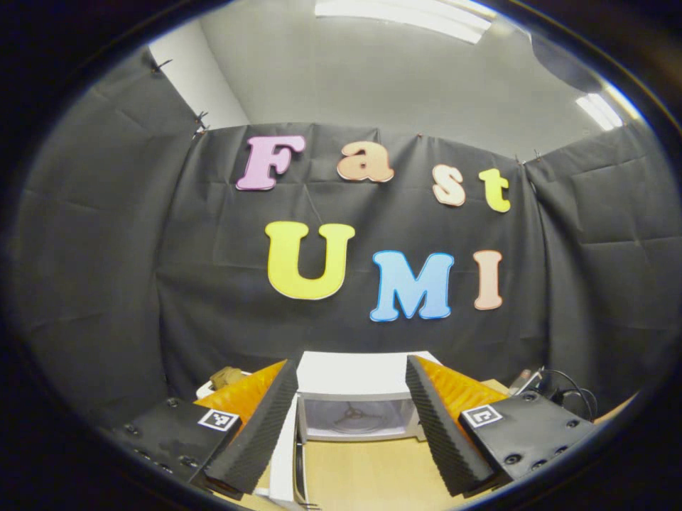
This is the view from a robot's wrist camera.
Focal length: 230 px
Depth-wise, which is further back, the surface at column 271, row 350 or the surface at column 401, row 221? the surface at column 401, row 221
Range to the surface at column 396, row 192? around 37.7 inches
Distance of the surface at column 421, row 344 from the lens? around 33.0 inches
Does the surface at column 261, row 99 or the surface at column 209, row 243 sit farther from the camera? the surface at column 261, row 99
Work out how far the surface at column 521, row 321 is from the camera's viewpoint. around 32.9 inches
